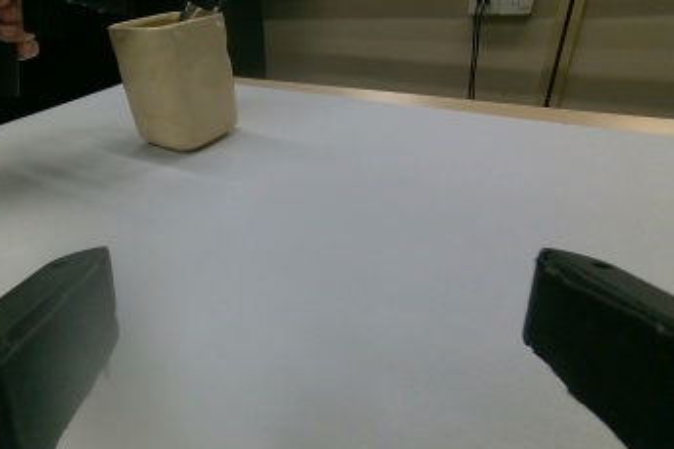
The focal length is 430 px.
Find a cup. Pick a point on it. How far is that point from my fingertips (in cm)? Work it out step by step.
Where the fingertips would meet: pixel (314, 258), depth ~ 11.2 cm
Cup: pixel (170, 51), depth ~ 34.1 cm
Ahead = object depth - fingertip depth = 34.1 - 11.2 = 22.9 cm
Right of the fingertips ~ -9.7 cm
Down from the fingertips ~ -15.3 cm
Straight-line distance = sqrt(ahead**2 + right**2 + down**2) = sqrt(22.9**2 + (-9.7)**2 + (-15.3)**2) = 29.2 cm
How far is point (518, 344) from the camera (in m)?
0.180
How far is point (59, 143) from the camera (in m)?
0.453
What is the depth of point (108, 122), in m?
0.500
